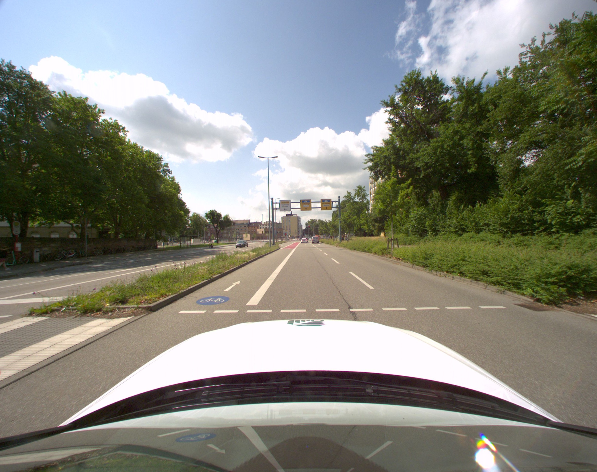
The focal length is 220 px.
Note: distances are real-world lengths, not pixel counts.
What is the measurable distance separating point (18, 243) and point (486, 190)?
45501 mm

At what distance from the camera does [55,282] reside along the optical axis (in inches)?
361

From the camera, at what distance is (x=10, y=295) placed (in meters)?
6.85

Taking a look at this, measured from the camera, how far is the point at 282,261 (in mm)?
13688

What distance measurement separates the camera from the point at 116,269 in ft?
43.8

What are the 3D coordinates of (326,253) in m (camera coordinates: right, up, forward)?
(2.17, -1.68, 20.11)

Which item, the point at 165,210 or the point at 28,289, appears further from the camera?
the point at 165,210

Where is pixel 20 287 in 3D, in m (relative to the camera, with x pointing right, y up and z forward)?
(-10.79, -1.98, 8.55)

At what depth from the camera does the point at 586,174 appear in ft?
39.0

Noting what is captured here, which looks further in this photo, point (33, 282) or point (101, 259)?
point (101, 259)

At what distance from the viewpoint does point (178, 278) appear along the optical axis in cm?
674

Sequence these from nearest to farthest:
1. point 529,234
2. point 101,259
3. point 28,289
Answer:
point 28,289
point 529,234
point 101,259

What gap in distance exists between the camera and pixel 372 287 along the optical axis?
6.48 m

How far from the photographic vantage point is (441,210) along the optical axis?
857 inches

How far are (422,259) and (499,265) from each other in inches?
145

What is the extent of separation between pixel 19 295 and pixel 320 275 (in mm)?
9365

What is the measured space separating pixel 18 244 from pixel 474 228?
35.9 m

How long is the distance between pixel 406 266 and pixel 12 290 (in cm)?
1536

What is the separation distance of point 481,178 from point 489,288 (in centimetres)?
2099

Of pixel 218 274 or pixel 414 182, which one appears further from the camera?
pixel 414 182

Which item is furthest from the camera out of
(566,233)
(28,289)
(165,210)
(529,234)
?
(165,210)

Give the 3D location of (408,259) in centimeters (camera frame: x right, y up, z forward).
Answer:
(497, -115, 1056)

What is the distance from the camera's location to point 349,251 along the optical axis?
22440 mm
